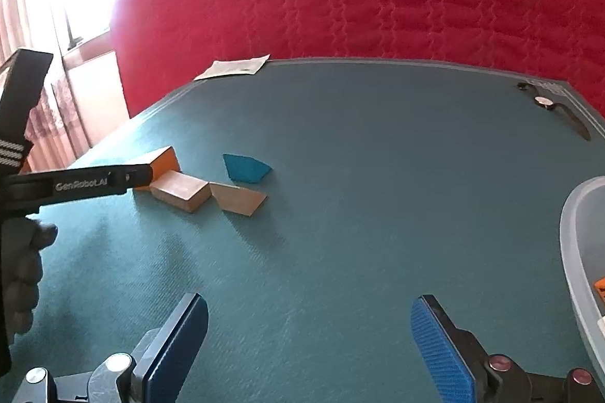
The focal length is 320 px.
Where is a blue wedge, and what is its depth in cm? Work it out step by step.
Location: (244, 166)
Edge pixels: (226, 167), (268, 172)
Size in pixels = sqrt((268 - 226)^2 + (172 - 167)^2) = 42 px
Real size: about 3.7 cm
Depth = focal length * real size / size in pixels = 320 * 3.7 / 42 = 28.2 cm
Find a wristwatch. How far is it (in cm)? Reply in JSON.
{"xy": [551, 107], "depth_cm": 33.5}
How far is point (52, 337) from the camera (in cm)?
15.4
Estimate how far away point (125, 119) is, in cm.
152.2
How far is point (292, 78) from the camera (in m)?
0.499
